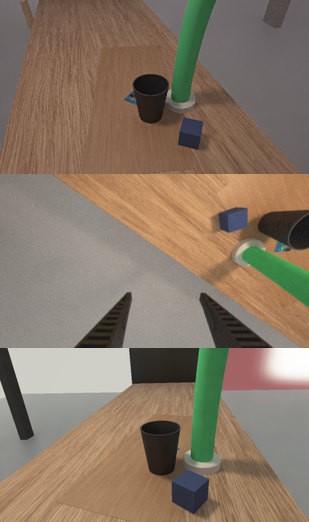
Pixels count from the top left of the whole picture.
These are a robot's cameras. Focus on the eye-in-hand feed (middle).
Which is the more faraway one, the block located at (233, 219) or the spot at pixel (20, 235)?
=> the spot at pixel (20, 235)
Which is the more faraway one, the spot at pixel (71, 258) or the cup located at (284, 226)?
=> the spot at pixel (71, 258)
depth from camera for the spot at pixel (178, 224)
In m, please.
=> 0.360 m
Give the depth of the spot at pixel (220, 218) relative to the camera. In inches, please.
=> 13.4 in
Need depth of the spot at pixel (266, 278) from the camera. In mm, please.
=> 449 mm
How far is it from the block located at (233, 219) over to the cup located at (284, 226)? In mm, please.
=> 103 mm
